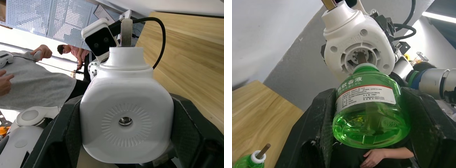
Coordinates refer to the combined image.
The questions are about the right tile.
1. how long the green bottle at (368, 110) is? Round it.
5 centimeters
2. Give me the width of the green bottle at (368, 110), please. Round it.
3 centimeters
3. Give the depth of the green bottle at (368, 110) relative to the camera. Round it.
7 centimeters
